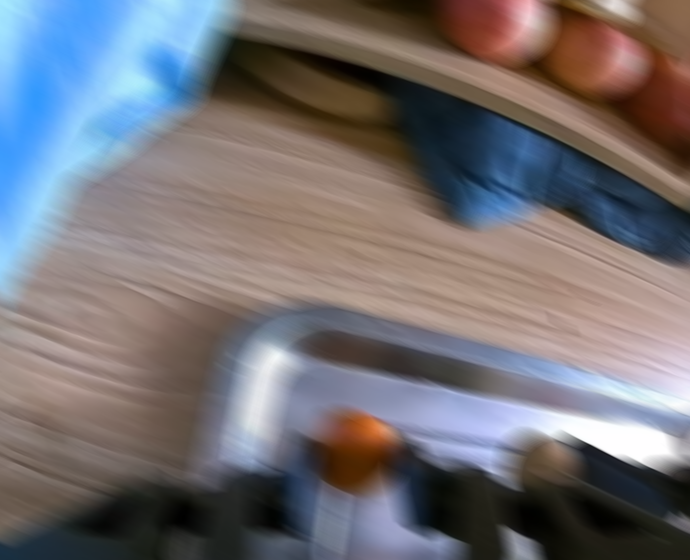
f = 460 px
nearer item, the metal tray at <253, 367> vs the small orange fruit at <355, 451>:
The small orange fruit.
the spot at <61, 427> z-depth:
158 mm.
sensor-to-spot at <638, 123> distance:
257 mm.
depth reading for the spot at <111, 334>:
183 mm.
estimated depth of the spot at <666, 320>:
274 mm.
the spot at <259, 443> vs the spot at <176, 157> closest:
The spot at <259, 443>.
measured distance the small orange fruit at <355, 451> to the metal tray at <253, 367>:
64 mm.
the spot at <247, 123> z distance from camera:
256 mm.
